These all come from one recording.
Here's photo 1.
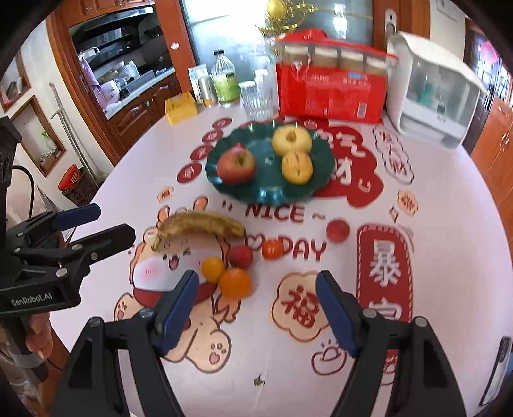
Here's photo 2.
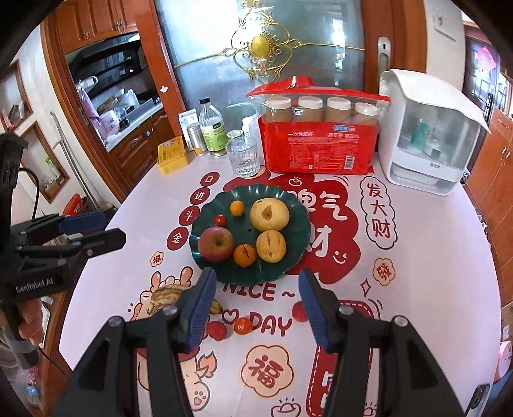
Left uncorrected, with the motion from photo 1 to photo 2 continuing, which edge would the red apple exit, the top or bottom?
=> bottom
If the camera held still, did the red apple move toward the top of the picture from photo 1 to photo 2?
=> no
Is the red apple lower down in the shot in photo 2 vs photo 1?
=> yes
